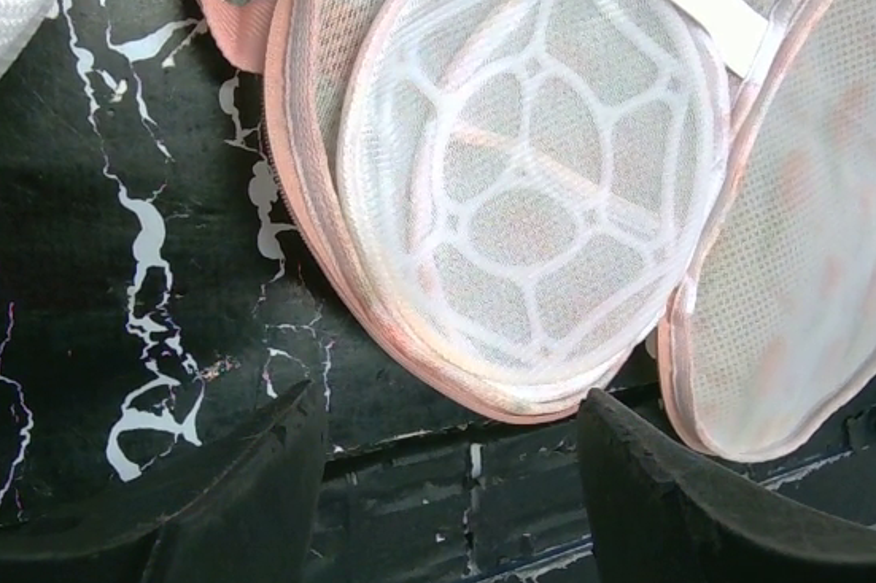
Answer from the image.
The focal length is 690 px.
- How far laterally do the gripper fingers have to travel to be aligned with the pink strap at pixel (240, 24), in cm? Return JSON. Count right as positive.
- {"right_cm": -5.4}
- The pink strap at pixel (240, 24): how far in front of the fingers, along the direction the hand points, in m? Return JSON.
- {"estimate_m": 0.087}
